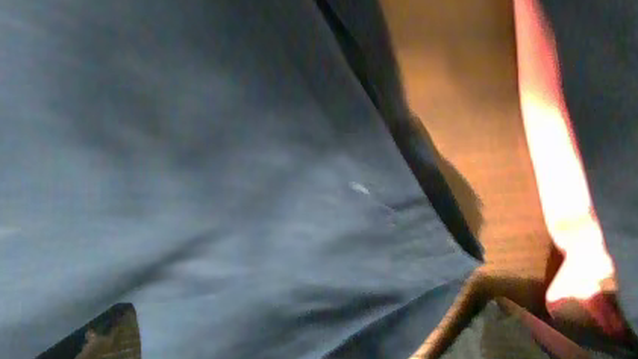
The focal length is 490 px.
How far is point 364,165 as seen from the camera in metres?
0.16

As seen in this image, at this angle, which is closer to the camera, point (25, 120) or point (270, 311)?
point (25, 120)

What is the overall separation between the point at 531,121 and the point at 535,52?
0.071 feet

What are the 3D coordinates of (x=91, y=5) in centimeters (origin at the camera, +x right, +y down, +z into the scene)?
(-6.9, -5.3, 14.4)

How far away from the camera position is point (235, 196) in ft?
0.55

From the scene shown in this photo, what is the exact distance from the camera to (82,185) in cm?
16.4

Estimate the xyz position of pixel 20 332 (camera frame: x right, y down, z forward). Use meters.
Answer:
(-0.108, 0.055, 0.176)

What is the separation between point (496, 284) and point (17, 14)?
17.8 centimetres

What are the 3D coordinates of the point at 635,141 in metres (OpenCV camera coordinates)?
(0.086, -0.010, 0.134)

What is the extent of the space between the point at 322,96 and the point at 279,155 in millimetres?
25

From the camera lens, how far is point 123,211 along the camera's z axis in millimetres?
167

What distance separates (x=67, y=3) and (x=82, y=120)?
0.04m

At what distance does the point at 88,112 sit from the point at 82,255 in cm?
5.1

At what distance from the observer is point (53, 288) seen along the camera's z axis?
0.17 metres

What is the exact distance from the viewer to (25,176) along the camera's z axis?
6.34 inches

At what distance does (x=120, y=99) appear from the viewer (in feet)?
0.51

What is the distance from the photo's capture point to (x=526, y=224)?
0.17 meters

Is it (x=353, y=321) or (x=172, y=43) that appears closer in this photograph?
(x=172, y=43)

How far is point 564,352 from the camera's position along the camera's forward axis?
76 millimetres

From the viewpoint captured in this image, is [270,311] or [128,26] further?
[270,311]

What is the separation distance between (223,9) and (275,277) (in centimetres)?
9.2
